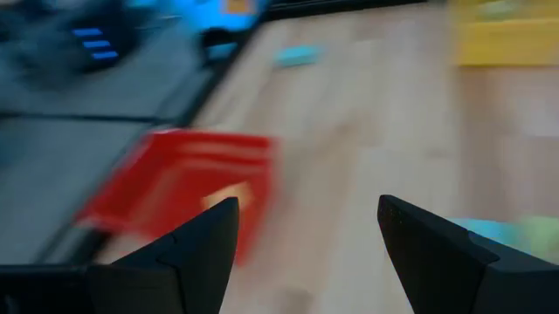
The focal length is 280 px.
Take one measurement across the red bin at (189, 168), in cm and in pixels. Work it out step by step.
True size ~ 15.6 cm
Opposite edges: (119, 167), (268, 204)
Size in pixels = sqrt((268 - 119)**2 + (204 - 167)**2) = 154 px
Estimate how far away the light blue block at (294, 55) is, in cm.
42.9
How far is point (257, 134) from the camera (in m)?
0.347
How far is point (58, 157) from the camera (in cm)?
206.1
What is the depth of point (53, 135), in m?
2.297
